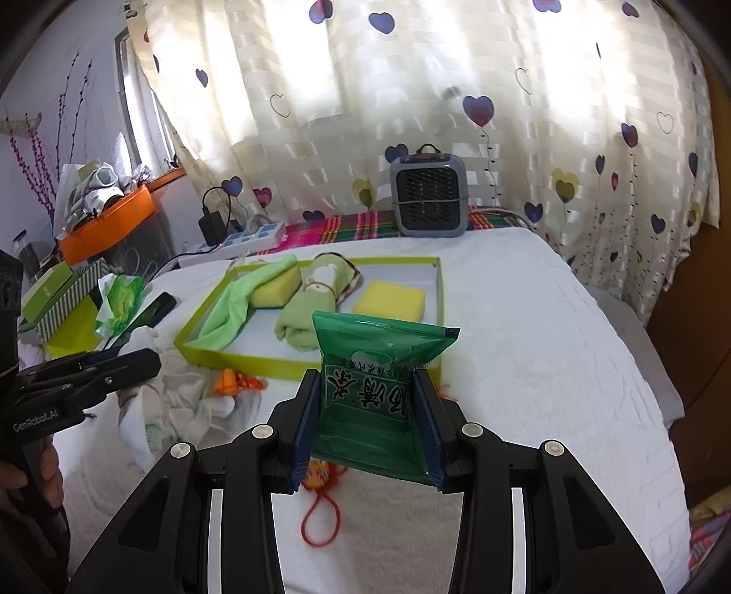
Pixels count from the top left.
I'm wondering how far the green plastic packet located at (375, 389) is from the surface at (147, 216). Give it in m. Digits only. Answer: 0.694
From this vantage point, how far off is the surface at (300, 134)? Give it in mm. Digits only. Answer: 454
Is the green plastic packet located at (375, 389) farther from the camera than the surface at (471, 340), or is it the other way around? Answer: surface at (471, 340)
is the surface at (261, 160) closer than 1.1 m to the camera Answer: yep
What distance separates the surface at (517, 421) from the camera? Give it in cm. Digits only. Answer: 17.5
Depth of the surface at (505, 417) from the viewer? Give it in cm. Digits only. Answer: 18.0
